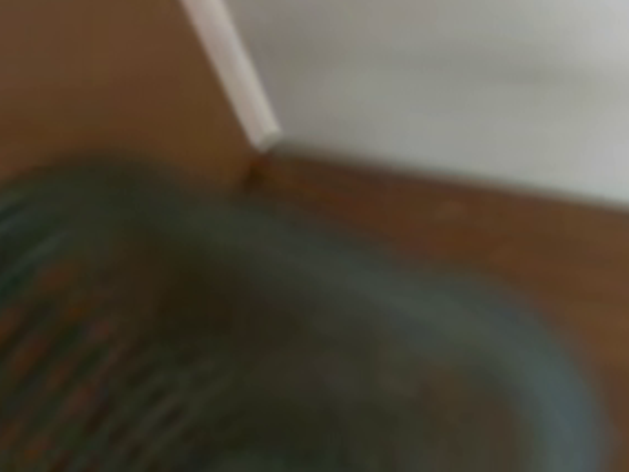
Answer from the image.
Tell me how far it is between the spot at 404,45 and the spot at 255,457. Measure in centimetres. Answer in JSON.

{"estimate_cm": 34.6}

How far is the spot at 1,45 from where the picture was taken in centimetres? Answer in JSON.

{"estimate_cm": 56.8}

Straight-line distance, the spot at 404,85 to the spot at 468,12 in centimetres? Answer in JSON.

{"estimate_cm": 10.0}

checking depth order, the spot at 404,85 or the spot at 246,417 nearer the camera? Answer in JSON.

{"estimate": "spot at 246,417"}

Where along the depth axis is the spot at 255,457, counting from the camera in centimetres? Answer in JSON.

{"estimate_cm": 52.8}

